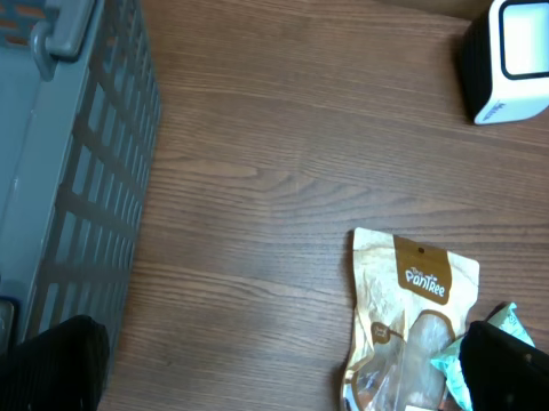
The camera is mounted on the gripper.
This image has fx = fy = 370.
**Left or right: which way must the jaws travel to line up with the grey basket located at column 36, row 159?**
left

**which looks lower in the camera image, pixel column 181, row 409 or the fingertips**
pixel column 181, row 409

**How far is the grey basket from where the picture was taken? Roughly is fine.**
about 6 inches

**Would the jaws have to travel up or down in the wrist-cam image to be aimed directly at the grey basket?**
up

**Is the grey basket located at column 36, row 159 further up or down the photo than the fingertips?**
up

